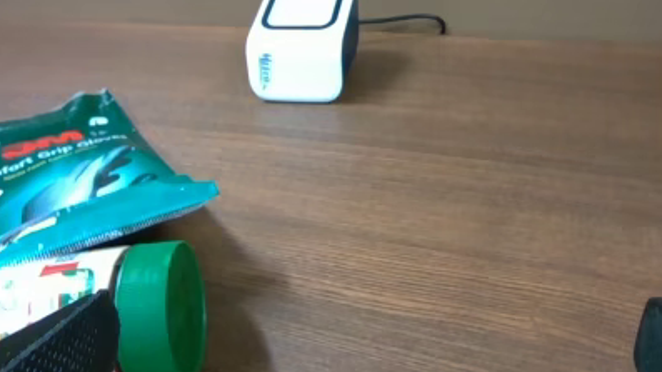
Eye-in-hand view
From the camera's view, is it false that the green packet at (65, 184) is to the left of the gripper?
no
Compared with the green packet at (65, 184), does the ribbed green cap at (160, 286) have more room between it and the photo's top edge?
yes
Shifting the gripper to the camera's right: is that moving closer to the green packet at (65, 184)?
no
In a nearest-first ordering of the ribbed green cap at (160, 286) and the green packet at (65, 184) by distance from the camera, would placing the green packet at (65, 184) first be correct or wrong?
wrong
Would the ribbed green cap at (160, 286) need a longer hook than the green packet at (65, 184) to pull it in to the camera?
no
